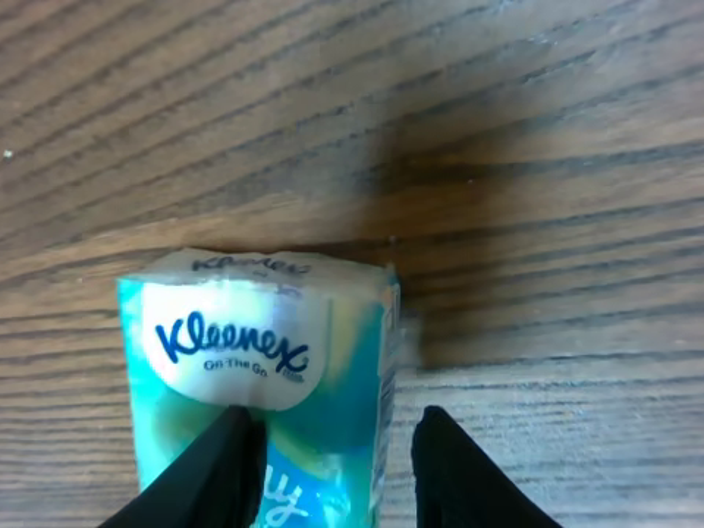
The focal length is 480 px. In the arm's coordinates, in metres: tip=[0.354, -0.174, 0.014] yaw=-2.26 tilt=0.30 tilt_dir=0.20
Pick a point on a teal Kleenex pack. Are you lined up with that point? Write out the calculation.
Teal Kleenex pack: pixel (257, 373)
Spot straight below the gripper: (319, 433)
Gap right in the image: about -0.010 m
Gap up in the image: about 0.015 m
Image right, in the arm's axes = (cos(yaw), sin(yaw)) = (cos(-2.26), sin(-2.26)) = (-0.636, -0.772)
Image up, in the arm's axes = (-sin(yaw), cos(yaw)) = (0.772, -0.636)
Move = gap right * image right + gap up * image up = -0.010 * (-0.636, -0.772) + 0.015 * (0.772, -0.636) = (0.018, -0.002) m
Target = tip + move = (0.354, -0.174) + (0.018, -0.002) = (0.372, -0.176) m
Length of the move = sqrt(0.018^2 + (-0.002)^2) = 0.018 m
Lined up (within 0.02 m)? 0.018 < 0.02, so yes
